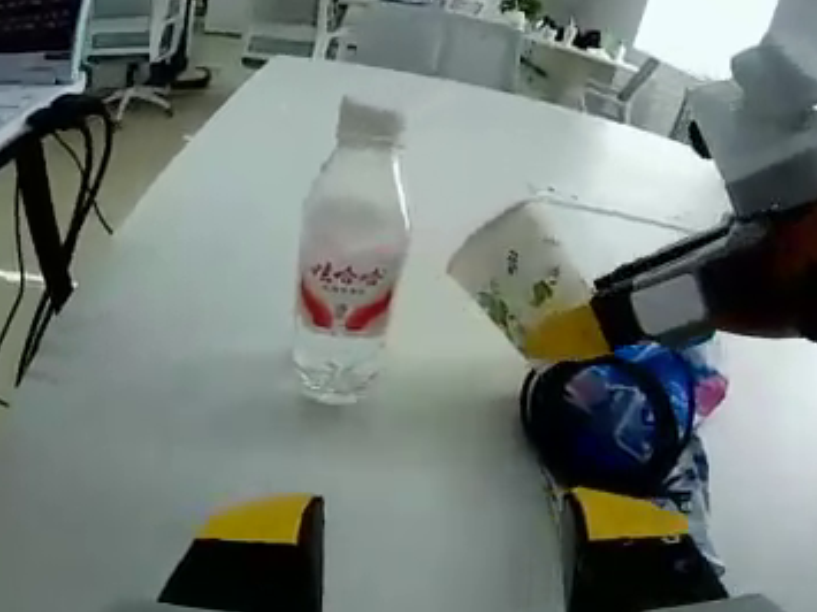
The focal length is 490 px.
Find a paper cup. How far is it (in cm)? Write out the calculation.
Pixel: (514, 268)
Edges: (480, 307), (562, 240)
Size in pixels = √((562 − 480)² + (307 − 240)²) = 106 px
Actual size ≈ 5.7 cm
Distance from the camera = focal length × actual size ÷ size in pixels = 490 × 5.7 ÷ 106 = 26.3 cm
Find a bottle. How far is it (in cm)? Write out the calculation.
Pixel: (355, 222)
Edges: (299, 245), (404, 258)
Size in pixels = √((404 − 299)² + (258 − 245)²) = 106 px
Actual size ≈ 5.0 cm
Distance from the camera = focal length × actual size ÷ size in pixels = 490 × 5.0 ÷ 106 = 23.1 cm
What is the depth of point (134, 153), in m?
2.03
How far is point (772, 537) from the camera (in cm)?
25.1
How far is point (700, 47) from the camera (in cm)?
322.0
